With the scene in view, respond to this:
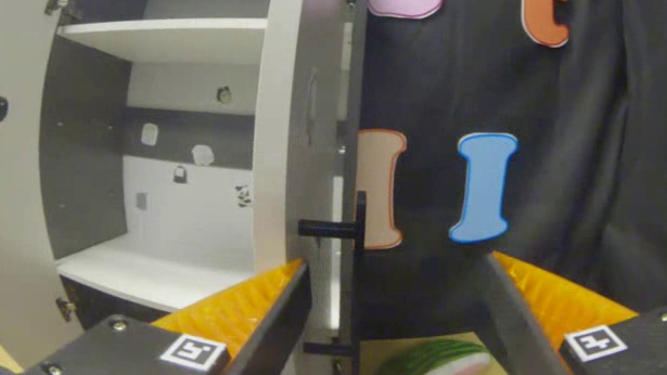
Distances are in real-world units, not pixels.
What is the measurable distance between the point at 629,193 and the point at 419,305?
684mm

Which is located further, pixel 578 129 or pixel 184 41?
pixel 578 129

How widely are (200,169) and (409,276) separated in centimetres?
57.8

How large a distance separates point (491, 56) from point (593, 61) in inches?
13.13

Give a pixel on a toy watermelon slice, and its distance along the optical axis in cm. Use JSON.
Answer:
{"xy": [433, 372], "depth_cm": 66.1}

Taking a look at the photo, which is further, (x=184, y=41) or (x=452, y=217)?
(x=452, y=217)

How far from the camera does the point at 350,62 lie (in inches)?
14.25

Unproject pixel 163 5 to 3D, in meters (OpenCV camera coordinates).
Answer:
(-0.407, -0.427, 0.613)

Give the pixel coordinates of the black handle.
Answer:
(348, 284)

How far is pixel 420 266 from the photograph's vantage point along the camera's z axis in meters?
0.846

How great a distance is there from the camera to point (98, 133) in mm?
594

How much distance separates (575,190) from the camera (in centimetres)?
76.2

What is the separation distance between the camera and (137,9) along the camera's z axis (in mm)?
588

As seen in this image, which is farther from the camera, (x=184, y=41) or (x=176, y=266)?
(x=176, y=266)

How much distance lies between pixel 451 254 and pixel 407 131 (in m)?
0.375

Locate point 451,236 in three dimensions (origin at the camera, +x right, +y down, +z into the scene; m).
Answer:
(0.285, 0.147, 0.819)

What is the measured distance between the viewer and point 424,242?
82.5 centimetres

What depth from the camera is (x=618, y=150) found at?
727 mm

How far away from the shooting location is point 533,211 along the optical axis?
79.6cm
